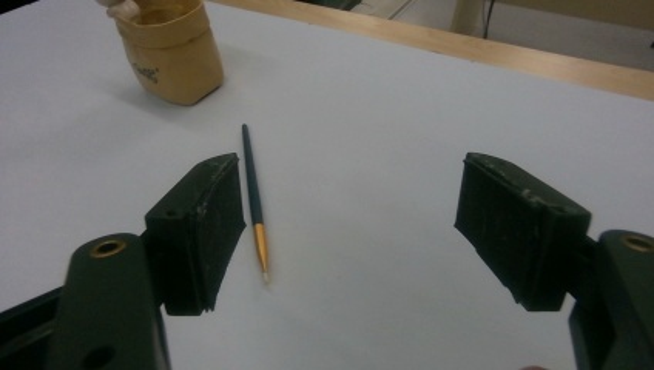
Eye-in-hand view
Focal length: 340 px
**Question:** What's the z-distance of the spot at (x=512, y=56) from the camera (millimetres)? Roughly is fine. Format: JSON
**Answer:** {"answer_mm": 397}

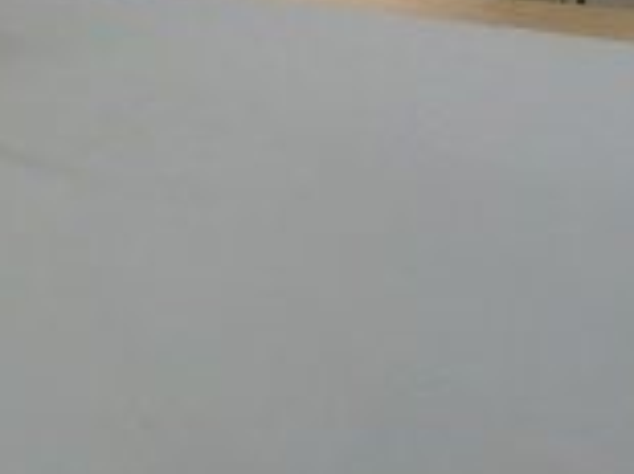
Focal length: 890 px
**Question:** What's the z-distance of the spot at (x=75, y=292) from the camera (millimetres)? Roughly is fine. Format: JSON
**Answer:** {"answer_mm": 248}

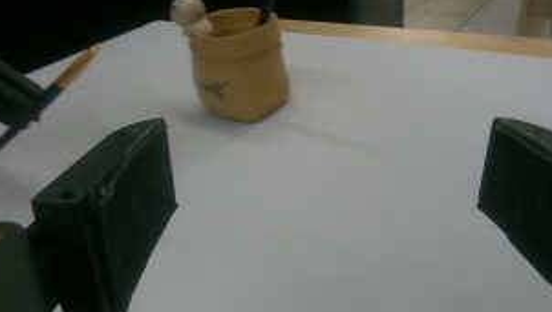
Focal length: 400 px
**Question:** What's the z-distance of the spot at (x=300, y=272) from the camera (millimetres)? Roughly is fine. Format: JSON
**Answer:** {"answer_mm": 207}

